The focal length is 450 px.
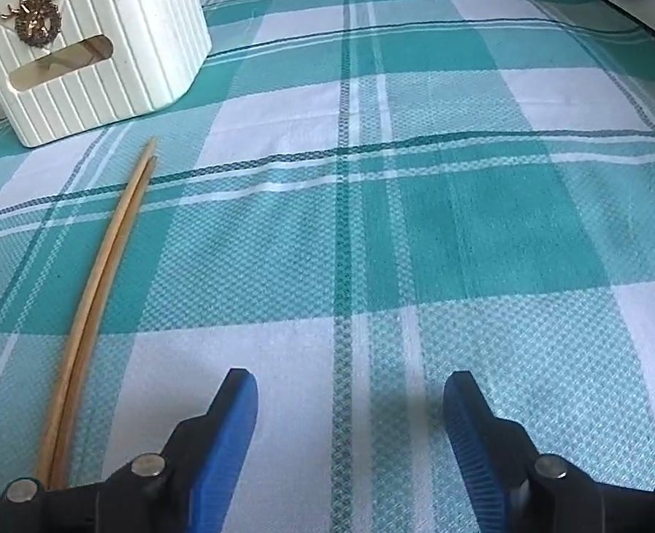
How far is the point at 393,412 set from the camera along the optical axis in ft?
0.415

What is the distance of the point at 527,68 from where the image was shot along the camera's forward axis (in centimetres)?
24.9

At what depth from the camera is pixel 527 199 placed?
6.81 inches

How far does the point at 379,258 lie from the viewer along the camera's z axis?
0.544 feet

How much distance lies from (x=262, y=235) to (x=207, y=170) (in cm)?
6.3

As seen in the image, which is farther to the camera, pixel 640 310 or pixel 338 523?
pixel 640 310

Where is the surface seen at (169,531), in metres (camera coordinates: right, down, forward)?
(-0.028, 0.046, 0.065)

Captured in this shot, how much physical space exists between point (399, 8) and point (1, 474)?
0.429 meters

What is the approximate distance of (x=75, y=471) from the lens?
0.124m

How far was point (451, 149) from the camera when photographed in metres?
0.202

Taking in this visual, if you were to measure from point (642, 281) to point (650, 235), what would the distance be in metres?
0.026

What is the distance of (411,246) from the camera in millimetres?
167

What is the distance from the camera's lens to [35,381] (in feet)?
0.495

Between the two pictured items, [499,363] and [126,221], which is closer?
[499,363]

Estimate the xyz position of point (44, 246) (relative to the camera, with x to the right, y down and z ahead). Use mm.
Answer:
(-152, -10, 207)

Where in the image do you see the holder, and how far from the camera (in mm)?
(94,61), 249 mm

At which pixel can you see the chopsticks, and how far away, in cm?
(101,281), 17.7 cm

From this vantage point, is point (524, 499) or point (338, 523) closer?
point (524, 499)

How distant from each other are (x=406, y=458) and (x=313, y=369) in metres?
0.041
